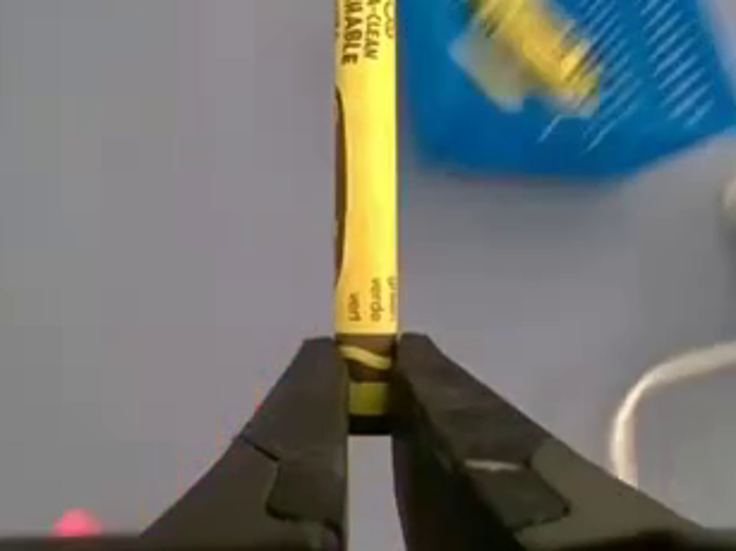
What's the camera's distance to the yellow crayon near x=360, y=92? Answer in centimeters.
10.6 cm.
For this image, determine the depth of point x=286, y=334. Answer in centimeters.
25.1 cm.
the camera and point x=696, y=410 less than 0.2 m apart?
No.
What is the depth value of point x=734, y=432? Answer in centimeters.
29.3 cm.
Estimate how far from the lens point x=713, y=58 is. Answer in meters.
0.292 m.
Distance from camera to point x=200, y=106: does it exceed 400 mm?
No.
